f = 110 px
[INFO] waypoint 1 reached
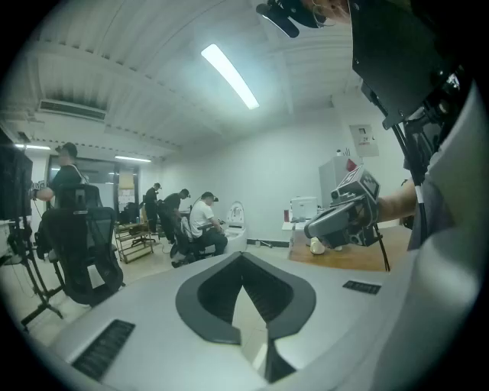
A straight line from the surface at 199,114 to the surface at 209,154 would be four feet long.
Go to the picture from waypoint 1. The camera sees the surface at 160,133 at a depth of eight feet.
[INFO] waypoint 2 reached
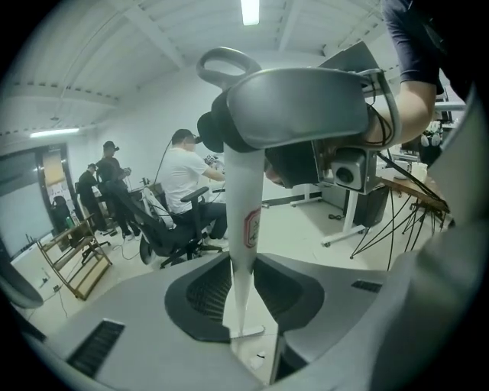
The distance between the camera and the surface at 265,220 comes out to five feet.
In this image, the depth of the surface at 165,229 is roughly two feet.
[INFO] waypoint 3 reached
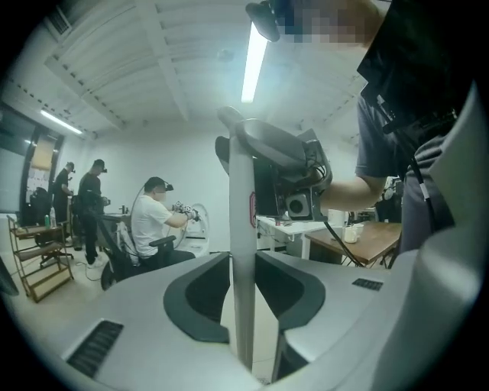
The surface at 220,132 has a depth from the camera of seven feet.
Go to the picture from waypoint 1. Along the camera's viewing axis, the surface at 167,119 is seven feet out.
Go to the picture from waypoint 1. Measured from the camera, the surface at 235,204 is eight feet away.
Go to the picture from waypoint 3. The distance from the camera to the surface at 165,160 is six feet.
